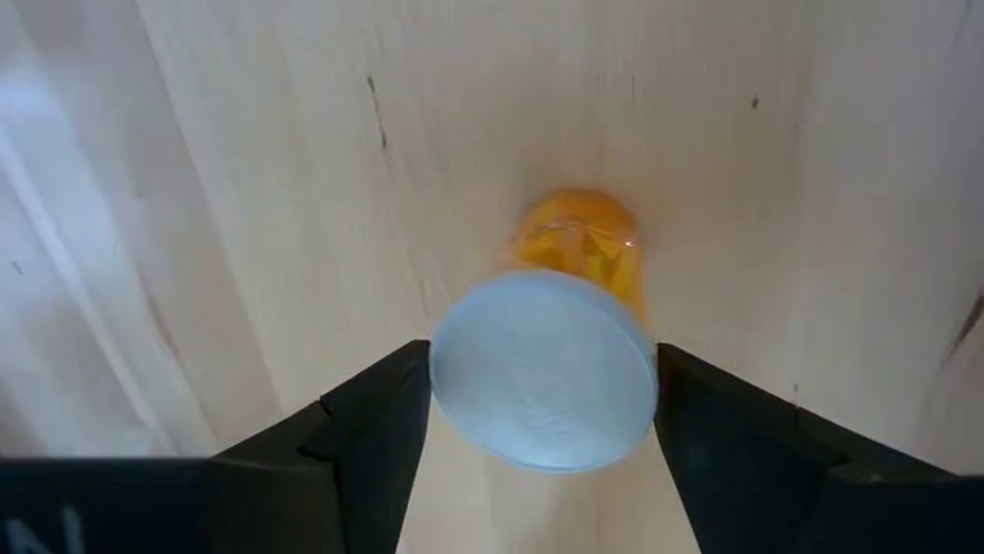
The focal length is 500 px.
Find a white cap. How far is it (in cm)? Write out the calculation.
Pixel: (541, 348)
Endpoints: (431, 371), (654, 371)
Size in pixels = 654 - 431 = 223 px
True size ≈ 4.2 cm
Distance from the camera = focal length × true size / size in pixels = 500 × 4.2 / 223 = 9.4 cm
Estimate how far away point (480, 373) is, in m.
0.097
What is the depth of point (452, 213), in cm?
15.6
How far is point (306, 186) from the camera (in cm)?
16.5
